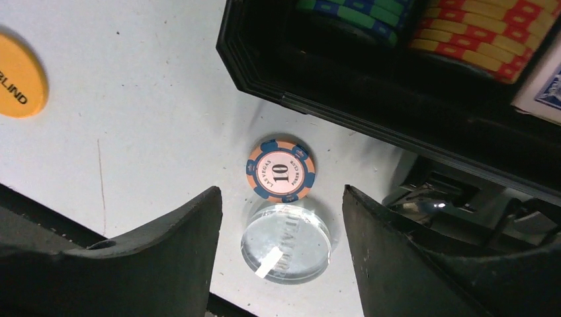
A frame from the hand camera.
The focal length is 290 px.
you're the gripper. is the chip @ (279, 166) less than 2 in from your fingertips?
yes
